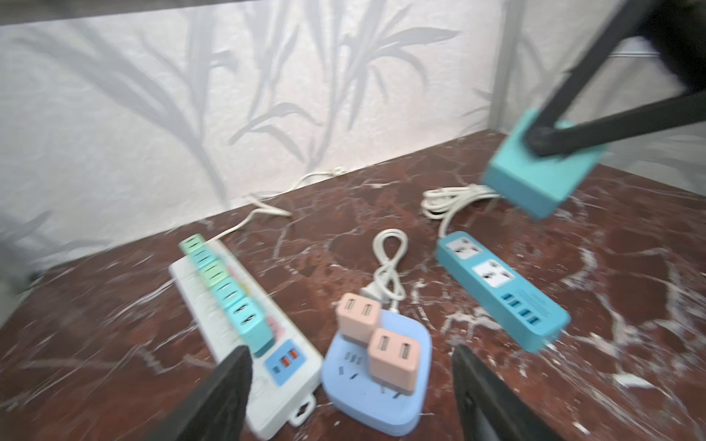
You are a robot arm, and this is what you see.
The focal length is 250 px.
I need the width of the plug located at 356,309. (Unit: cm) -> 4.4cm
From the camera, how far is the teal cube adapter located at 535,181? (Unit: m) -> 0.135m
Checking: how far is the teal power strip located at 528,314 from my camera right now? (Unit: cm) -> 26.2cm
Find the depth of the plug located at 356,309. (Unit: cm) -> 23.9cm
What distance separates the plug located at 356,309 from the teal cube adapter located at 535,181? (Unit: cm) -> 17.4cm
